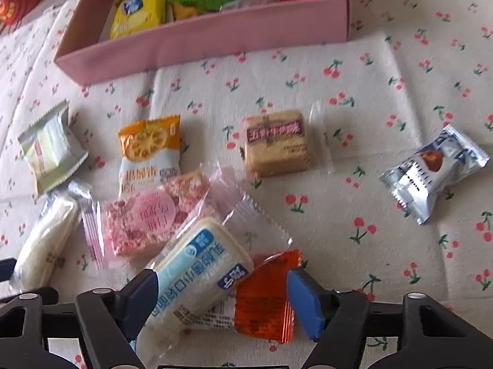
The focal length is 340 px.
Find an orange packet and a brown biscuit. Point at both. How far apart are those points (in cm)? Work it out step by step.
Orange packet: pixel (269, 298), depth ≈ 17.0 cm
Brown biscuit: pixel (278, 145), depth ≈ 19.4 cm
Difference across the image ≈ 8.4 cm
Depth difference = 19.4 - 17.0 = 2.4 cm
Distance = √(difference across the image² + depth difference²) = √(8.4² + 2.4²) = 8.7 cm
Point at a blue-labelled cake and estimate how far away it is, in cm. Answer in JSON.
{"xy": [196, 280], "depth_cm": 17.0}
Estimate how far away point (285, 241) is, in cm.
18.5
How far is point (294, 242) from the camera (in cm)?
19.1
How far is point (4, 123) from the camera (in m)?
0.330
